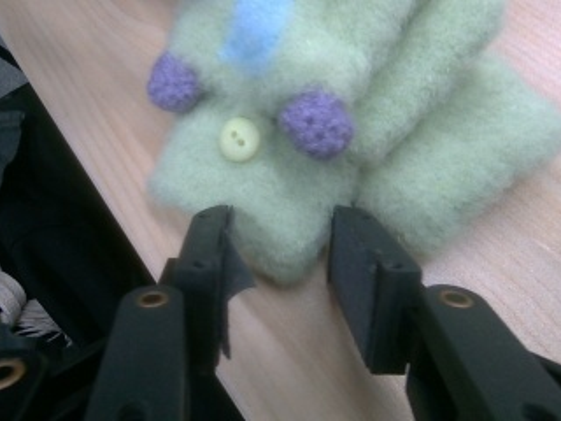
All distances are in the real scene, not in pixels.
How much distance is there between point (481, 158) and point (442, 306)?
5.9 centimetres

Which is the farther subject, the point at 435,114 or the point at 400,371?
the point at 435,114

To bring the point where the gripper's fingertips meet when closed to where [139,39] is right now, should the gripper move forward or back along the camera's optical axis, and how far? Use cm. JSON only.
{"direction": "forward", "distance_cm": 3.8}

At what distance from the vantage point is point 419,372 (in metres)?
0.067

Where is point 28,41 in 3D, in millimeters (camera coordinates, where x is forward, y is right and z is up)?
(156, -110, 74)

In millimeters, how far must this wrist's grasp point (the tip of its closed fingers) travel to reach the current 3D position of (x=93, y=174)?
72

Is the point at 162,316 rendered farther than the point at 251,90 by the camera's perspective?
No

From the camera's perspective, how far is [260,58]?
97 mm

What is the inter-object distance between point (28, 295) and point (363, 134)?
232 millimetres

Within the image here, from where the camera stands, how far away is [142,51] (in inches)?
5.85

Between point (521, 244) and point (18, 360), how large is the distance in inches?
4.86

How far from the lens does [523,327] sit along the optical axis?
0.107 meters

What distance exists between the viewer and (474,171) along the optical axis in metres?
0.107

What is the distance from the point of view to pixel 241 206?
0.322 feet

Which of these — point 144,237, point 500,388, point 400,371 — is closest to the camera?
point 500,388

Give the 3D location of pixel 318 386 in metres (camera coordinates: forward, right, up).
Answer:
(0.106, 0.010, -0.048)

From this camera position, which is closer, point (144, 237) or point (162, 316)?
point (162, 316)

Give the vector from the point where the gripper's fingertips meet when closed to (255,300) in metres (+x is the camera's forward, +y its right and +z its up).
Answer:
(0.002, -0.006, -0.021)

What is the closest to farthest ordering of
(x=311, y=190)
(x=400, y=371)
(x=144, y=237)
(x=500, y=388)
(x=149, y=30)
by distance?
(x=500, y=388) → (x=400, y=371) → (x=311, y=190) → (x=144, y=237) → (x=149, y=30)

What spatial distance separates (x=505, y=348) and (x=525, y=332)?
0.061 metres

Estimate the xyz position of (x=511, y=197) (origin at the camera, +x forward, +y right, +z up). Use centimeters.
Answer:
(11.8, 6.7, 0.4)

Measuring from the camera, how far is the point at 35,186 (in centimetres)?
22.8

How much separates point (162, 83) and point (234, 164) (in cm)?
3.3

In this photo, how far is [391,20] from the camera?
3.79 inches

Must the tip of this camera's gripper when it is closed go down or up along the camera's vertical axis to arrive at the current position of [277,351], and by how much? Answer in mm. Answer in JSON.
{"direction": "down", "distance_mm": 34}

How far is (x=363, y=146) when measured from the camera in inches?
4.17
